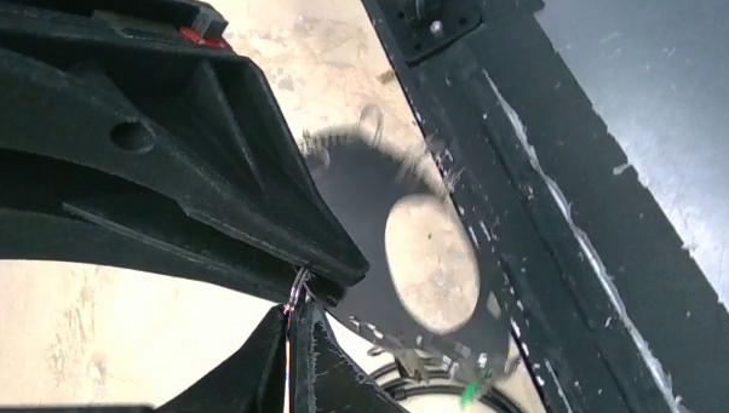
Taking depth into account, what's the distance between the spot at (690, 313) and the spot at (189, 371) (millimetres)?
I'd say 359 millimetres.
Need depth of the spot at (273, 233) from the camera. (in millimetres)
The spot at (273, 233) sits about 137 millimetres away.
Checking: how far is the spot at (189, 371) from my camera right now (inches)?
Close to 16.6 inches.
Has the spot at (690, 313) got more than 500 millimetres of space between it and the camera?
nope
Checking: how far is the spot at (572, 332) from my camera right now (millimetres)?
It's about 327 millimetres away.
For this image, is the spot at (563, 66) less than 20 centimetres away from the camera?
nope
